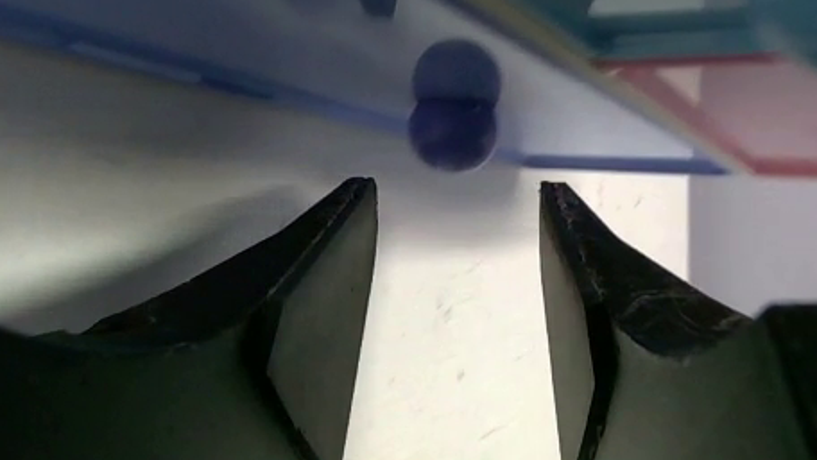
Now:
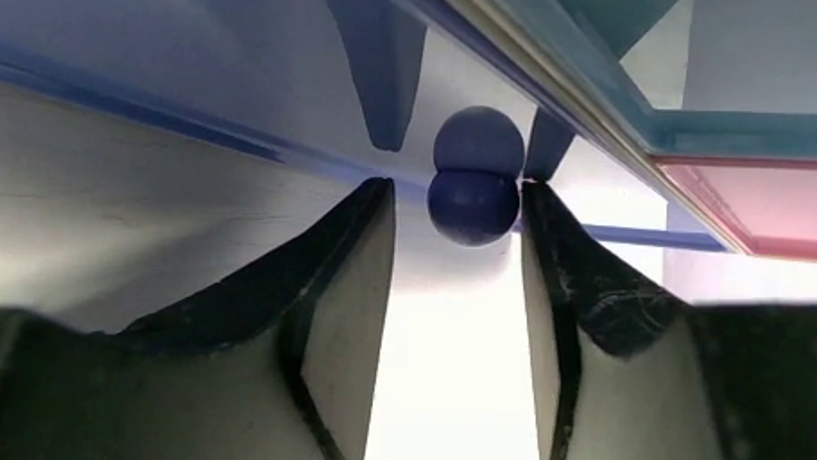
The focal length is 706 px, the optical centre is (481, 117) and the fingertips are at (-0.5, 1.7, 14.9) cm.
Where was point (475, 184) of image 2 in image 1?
[457, 117]
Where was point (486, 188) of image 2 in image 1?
[468, 121]
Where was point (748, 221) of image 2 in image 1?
[736, 142]
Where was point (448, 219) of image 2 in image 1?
[434, 153]
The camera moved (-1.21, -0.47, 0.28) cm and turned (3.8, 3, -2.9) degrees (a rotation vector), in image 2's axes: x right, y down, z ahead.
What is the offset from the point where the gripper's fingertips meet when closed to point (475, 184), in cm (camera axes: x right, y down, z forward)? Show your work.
In image 1: (457, 117)
Lens distortion: small
With the camera's turn undone = (457, 117) rotated by (-3.8, -3, 2.9) degrees = (419, 162)
Disparity in x = 419 - 475 = -56 px
Pixels from centre = 419 - 481 = -62 px
Depth = (focal length * move right - pixels from centre * move ahead) / disparity = (706 * (-1.21) - (-62) * 0.28) / (-56) = (-854.26 - (-17.36)) / (-56) = -836.9 / (-56) = 14.9 cm
Right of the camera = (x - centre x) * depth / focal length = (475 - 481) * 14.9 / 706 = -0.1 cm
Down from the camera = (y - centre y) * depth / focal length = (184 - 117) * 14.9 / 706 = 1.4 cm
From the fingertips = (right, down, depth) - fingertips = (-0.1, 1.4, 14.9) - (-0.5, 1.7, 14.9) = (0.4, -0.3, 0.0) cm
Between the fingers? yes
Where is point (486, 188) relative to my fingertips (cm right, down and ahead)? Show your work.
In image 1: (468, 121)
Lens distortion: small
With the camera's turn undone = (468, 121) rotated by (-3.8, -3, 2.9) degrees = (429, 166)
Disparity in x = 429 - 486 = -57 px
Pixels from centre = 429 - 481 = -52 px
Depth = (focal length * move right - pixels from centre * move ahead) / disparity = (706 * (-1.21) - (-52) * 0.28) / (-57) = (-854.26 - (-14.56)) / (-57) = -839.7 / (-57) = 14.7 cm
Right of the camera = (x - centre x) * depth / focal length = (486 - 481) * 14.7 / 706 = 0.1 cm
Down from the camera = (y - centre y) * depth / focal length = (188 - 117) * 14.7 / 706 = 1.5 cm
From the fingertips = (right, down, depth) - fingertips = (0.1, 1.5, 14.7) - (-0.5, 1.7, 14.9) = (0.6, -0.2, -0.2) cm
Between the fingers? yes
